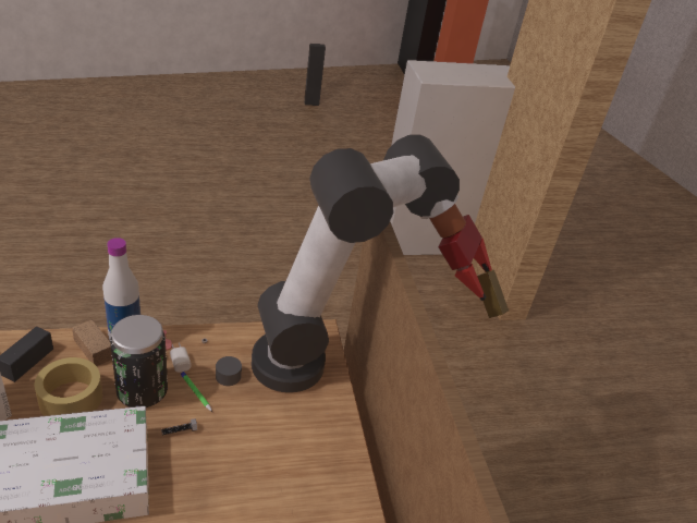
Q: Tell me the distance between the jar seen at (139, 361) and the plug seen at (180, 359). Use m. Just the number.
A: 0.15
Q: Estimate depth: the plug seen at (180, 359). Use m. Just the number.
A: 1.24
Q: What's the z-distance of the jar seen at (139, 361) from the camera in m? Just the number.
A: 1.09
